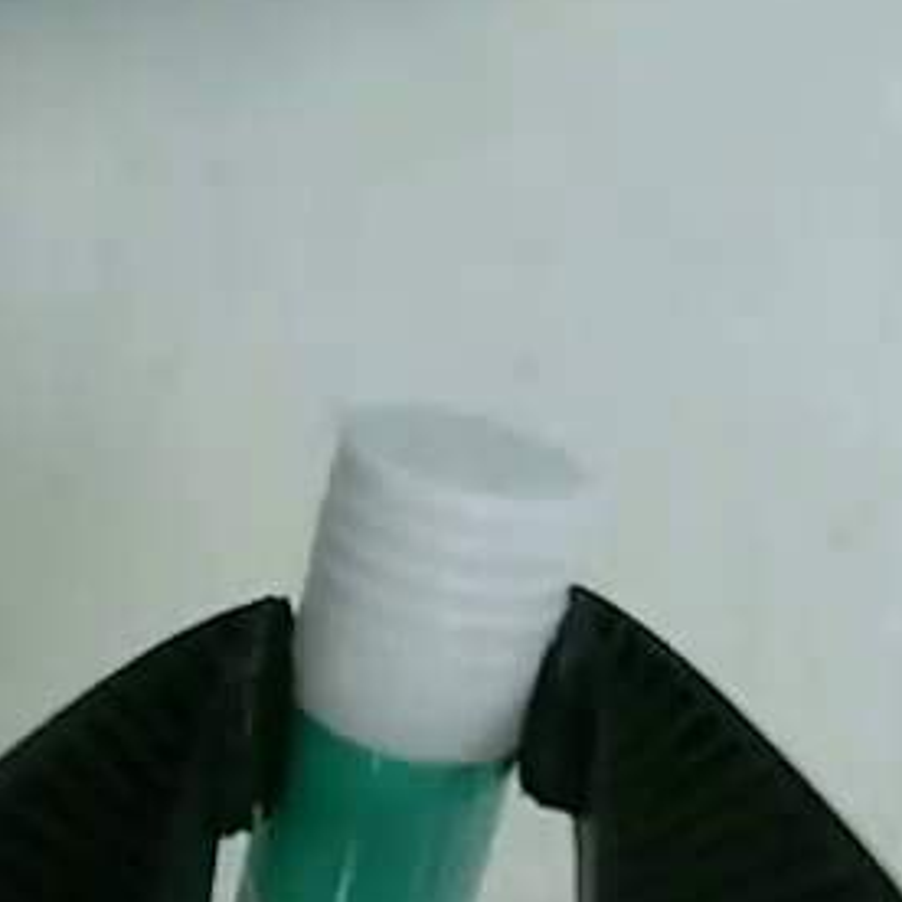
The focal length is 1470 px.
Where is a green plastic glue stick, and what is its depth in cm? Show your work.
Location: (442, 567)
Edges: (285, 787), (492, 835)
Apparent size = √((492 − 285)² + (835 − 787)²) = 212 px
True size ≈ 2.0 cm
Distance from the camera = focal length × true size / apparent size = 1470 × 2.0 / 212 = 13.9 cm
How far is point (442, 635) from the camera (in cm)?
12.8
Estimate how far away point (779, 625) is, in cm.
32.9
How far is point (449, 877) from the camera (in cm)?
13.6
